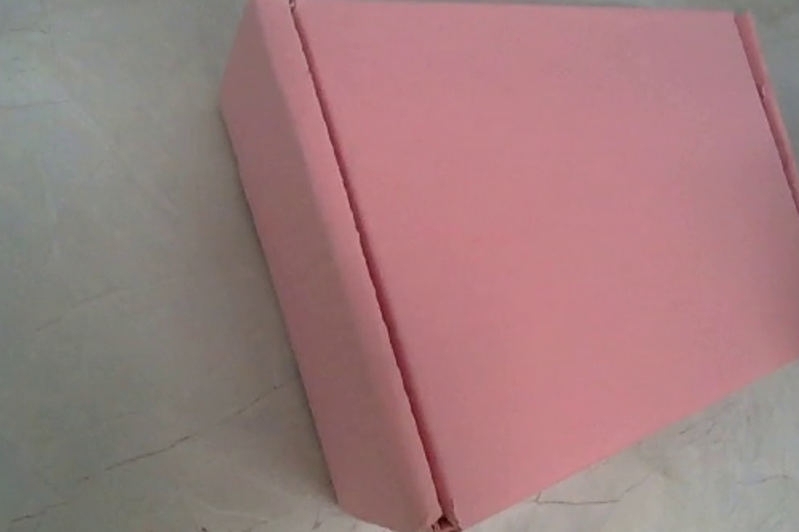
1. How wide should I open the fingers to get around the box?
9.9 cm
2. Quick one: depth of the box?
13.2 cm
